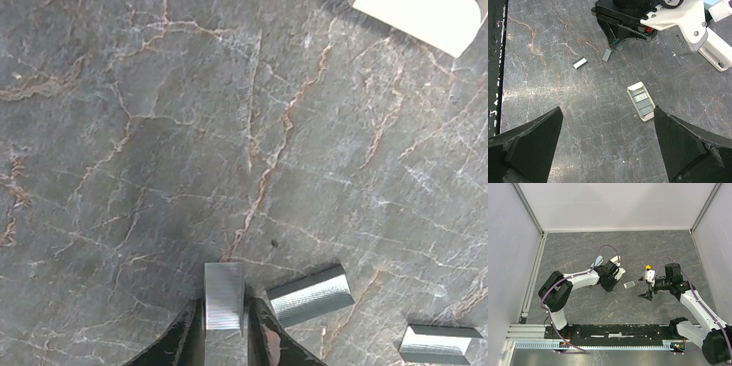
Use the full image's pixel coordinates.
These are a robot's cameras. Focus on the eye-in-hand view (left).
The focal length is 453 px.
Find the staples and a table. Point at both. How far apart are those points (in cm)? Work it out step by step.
Staples: pixel (224, 293), depth ≈ 14.7 cm
Table: pixel (41, 155), depth ≈ 12.5 cm
Difference across the image ≈ 6.4 cm
Depth difference = 14.7 − 12.5 = 2.2 cm
Straight-line distance = √(difference across the image² + depth difference²) = √(6.4² + 2.2²) = 6.8 cm
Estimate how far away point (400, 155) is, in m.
0.132
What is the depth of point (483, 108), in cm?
12.7
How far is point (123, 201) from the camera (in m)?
0.132
